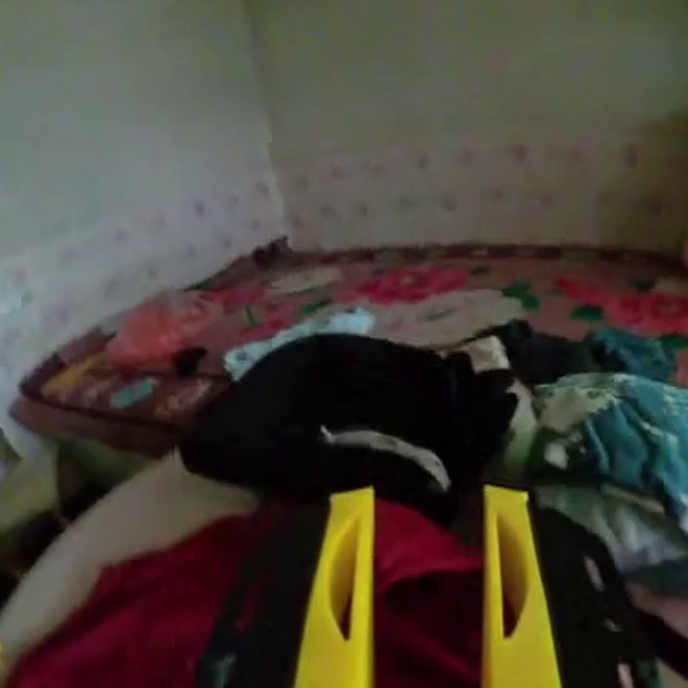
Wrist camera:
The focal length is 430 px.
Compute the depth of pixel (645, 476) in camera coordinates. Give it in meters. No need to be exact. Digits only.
0.25
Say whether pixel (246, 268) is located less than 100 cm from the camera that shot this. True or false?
false
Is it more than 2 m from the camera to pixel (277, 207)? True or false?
true
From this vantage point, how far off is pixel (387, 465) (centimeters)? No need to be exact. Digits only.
41
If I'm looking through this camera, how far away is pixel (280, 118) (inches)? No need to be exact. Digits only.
96
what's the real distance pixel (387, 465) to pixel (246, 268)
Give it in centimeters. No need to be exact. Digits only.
208
